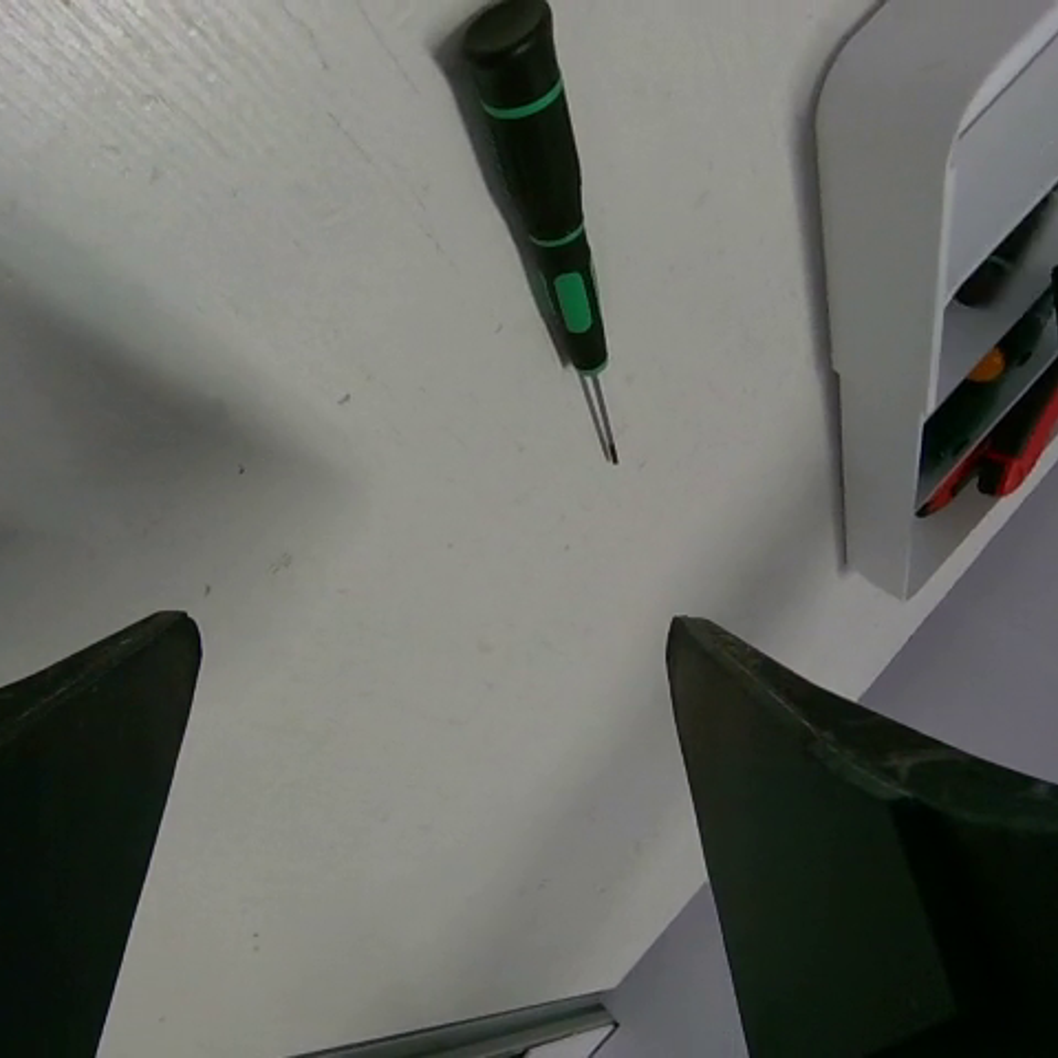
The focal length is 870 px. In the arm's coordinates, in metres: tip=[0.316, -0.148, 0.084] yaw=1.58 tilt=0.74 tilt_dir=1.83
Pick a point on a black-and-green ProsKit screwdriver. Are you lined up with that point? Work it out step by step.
Black-and-green ProsKit screwdriver: pixel (508, 45)
Where the gripper would land if it went straight down: (231, 461)
Gap right in the picture ≈ 0.060 m
Gap up in the picture ≈ 0.075 m
Picture right, in the arm's axes = (cos(yaw), sin(yaw)) = (cos(1.58), sin(1.58)) = (-0.009, 1.000)
Picture up, in the arm's axes = (-sin(yaw), cos(yaw)) = (-1.000, -0.009)
Move = gap right × picture right + gap up × picture up = 0.060 × (-0.009, 1.000) + 0.075 × (-1.000, -0.009) = (-0.076, 0.059) m
New position = tip + move = (0.316, -0.148) + (-0.076, 0.059) = (0.240, -0.089) m
Length of the move = √((-0.076)² + 0.059²) = 0.096 m
Lined up (within 0.02 m)? 0.096 ≥ 0.02, so no
